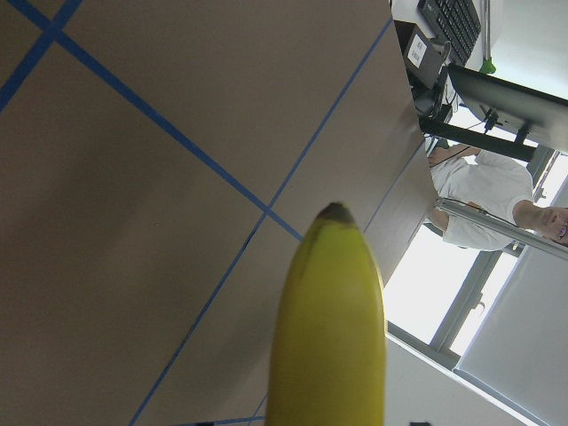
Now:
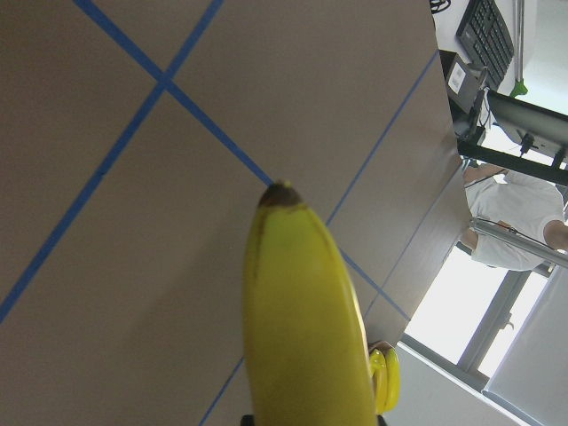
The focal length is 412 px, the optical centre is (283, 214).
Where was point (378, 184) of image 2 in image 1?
[331, 159]
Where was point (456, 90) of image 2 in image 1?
[417, 64]
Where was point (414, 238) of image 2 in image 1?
[375, 217]
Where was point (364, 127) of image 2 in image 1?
[310, 96]
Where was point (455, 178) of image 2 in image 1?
[418, 156]
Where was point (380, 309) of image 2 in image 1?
hidden
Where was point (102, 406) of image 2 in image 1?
[15, 397]
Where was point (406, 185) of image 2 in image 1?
[364, 161]
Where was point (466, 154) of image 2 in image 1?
[430, 132]
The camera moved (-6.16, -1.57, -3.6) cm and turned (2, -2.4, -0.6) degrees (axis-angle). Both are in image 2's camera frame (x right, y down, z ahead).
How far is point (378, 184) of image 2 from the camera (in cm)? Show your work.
Same point in image 1: (331, 159)
Lens distortion: small
With the camera's turn undone = (331, 159) rotated by (-2, 2.4, 0.6) degrees = (349, 174)
Parallax in x = 349 − 378 = -29 px
Pixels from centre = 349 − 283 = 66 px
Depth = (focal length × move right − pixels from centre × move ahead) / parallax = (412 × (-6.16) − 66 × (-3.6)) / (-29) = (-2537.92 − (-237.6)) / (-29) = -2300.32 / (-29) = 79.3 cm
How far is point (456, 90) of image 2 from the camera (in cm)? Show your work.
Same point in image 1: (417, 64)
Lens distortion: small
With the camera's turn undone = (417, 64) rotated by (-2, 2.4, 0.6) degrees = (436, 80)
Parallax in x = 436 − 456 = -20 px
Pixels from centre = 436 − 283 = 153 px
Depth = (focal length × move right − pixels from centre × move ahead) / parallax = (412 × (-6.16) − 153 × (-3.6)) / (-20) = (-2537.92 − (-550.8)) / (-20) = -1987.12 / (-20) = 99.4 cm
